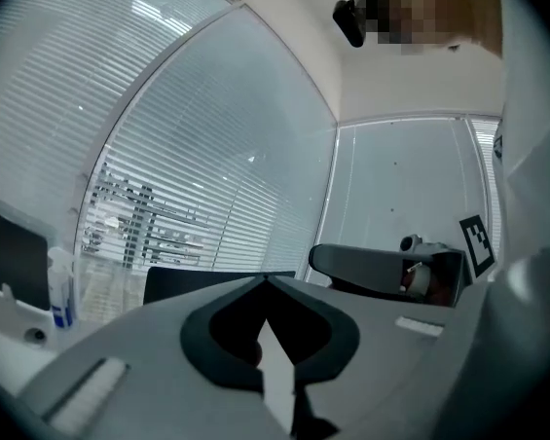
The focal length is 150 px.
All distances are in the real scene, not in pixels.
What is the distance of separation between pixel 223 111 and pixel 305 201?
0.65 meters

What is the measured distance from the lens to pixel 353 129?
1.03 meters

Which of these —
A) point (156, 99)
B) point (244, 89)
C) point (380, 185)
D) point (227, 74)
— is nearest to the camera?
point (156, 99)

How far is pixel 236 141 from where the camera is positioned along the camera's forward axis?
485 mm

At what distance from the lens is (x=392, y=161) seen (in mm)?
824

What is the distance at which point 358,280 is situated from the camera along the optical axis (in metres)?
0.10

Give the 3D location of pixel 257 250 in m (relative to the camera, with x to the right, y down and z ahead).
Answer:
(-0.080, 0.143, 0.671)

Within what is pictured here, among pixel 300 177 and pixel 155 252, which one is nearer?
pixel 155 252

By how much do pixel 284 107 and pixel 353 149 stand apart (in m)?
0.70

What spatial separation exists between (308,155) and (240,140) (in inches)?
18.83

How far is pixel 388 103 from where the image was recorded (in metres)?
0.84

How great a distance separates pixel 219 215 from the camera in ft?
1.65

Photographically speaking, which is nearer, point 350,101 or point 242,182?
point 242,182

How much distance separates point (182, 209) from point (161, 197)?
0.248ft

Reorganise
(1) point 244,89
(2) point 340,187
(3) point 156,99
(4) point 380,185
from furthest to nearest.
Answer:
(2) point 340,187, (4) point 380,185, (1) point 244,89, (3) point 156,99

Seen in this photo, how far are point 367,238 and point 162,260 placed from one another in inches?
42.00

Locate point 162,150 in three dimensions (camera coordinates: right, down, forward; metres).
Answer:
(-0.321, -0.194, 0.323)

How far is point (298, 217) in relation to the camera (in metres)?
0.86

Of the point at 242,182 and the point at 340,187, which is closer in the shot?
the point at 242,182

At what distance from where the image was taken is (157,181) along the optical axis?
1.099ft

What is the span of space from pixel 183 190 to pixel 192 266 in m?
0.26

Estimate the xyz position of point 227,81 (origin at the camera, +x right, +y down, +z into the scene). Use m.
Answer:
(-0.173, -0.516, 0.394)

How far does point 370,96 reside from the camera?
37.22 inches
